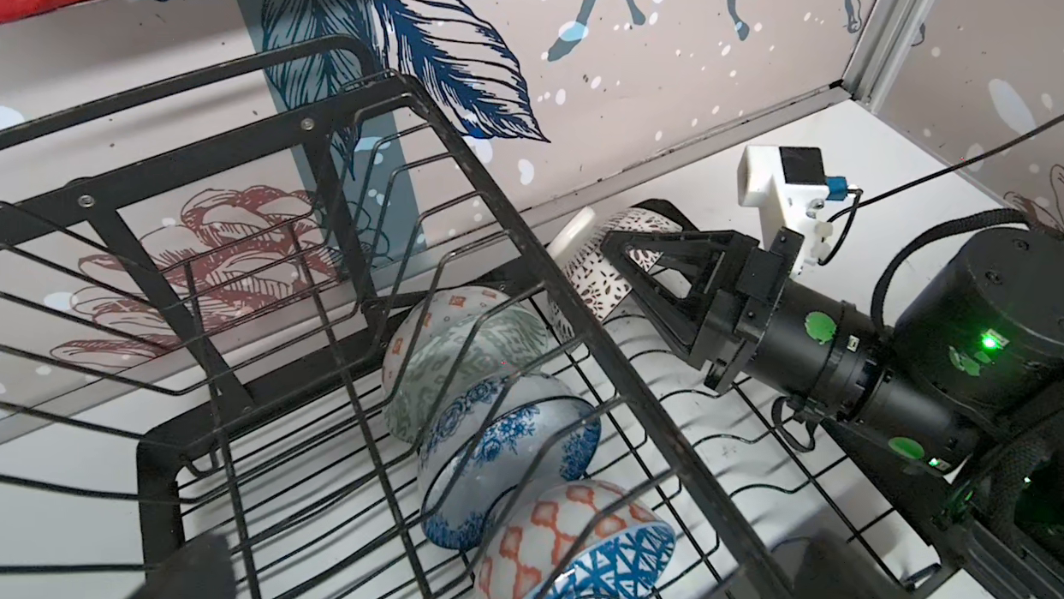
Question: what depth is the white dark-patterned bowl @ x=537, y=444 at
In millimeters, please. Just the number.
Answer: 313

